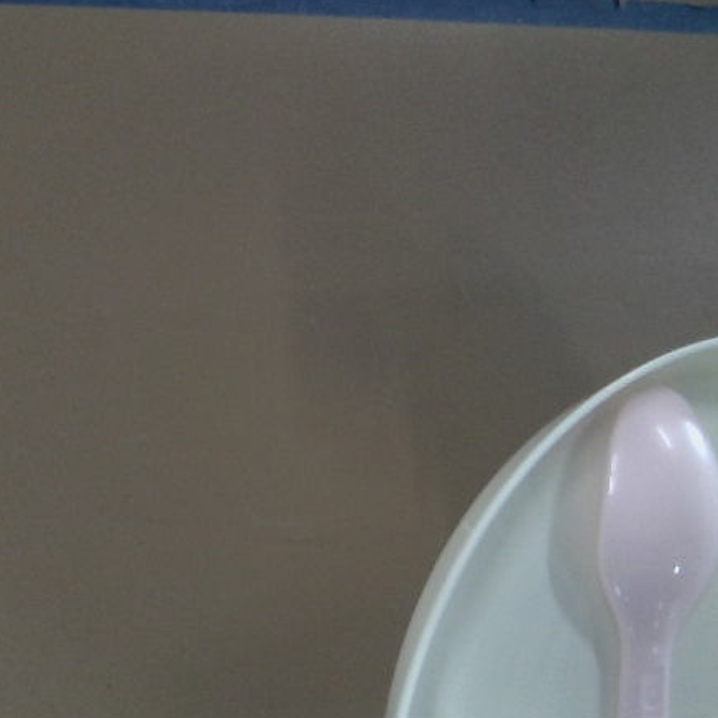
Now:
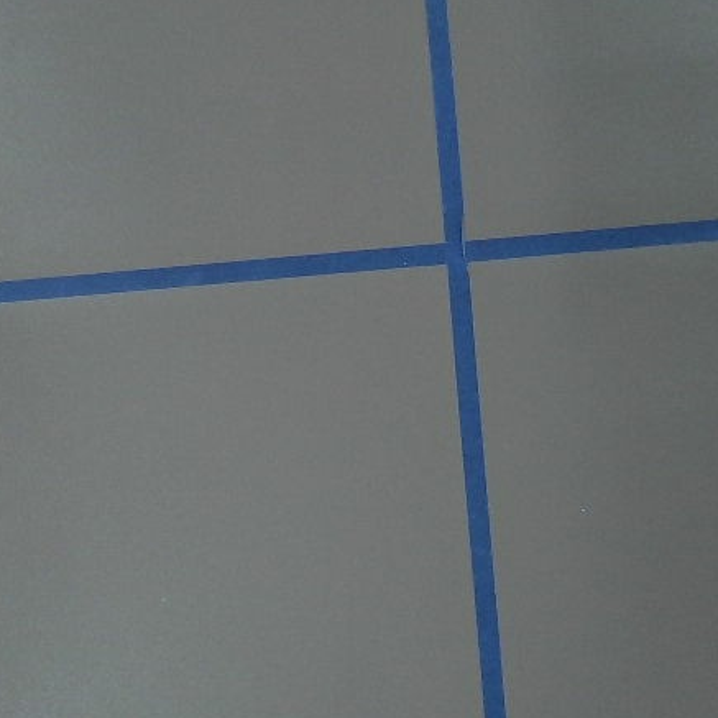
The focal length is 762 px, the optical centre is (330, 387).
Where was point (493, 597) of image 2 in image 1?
out of view
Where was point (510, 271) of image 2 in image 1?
out of view
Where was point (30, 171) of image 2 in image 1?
out of view
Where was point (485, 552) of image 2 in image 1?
out of view
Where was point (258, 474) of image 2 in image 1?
out of view
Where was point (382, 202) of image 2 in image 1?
out of view
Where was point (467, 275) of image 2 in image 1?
out of view
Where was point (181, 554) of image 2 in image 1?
out of view
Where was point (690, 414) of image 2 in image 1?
[125, 319]
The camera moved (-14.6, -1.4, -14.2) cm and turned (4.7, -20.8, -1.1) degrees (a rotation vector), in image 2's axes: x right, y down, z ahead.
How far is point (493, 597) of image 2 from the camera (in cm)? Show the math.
Match in image 1: out of view, so can't triangulate
Depth by eye ~ 35.9 cm
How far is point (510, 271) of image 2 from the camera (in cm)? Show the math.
Match in image 1: out of view, so can't triangulate
Depth by eye ~ 35.9 cm
